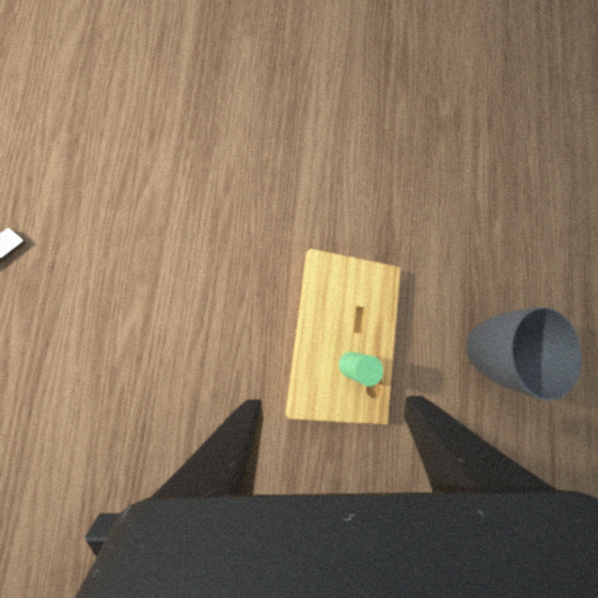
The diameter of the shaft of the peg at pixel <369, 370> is 0.02 m.
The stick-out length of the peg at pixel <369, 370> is 0.03 m.
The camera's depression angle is 75°.
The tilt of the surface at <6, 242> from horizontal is 1°.
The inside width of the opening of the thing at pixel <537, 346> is 0.06 m.
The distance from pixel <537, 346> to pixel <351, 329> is 0.16 m.
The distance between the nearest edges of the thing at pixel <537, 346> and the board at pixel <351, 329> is 0.07 m.
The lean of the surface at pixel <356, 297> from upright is 90°.
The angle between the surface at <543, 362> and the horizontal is 79°.
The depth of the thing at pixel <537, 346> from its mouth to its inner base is 0.04 m.
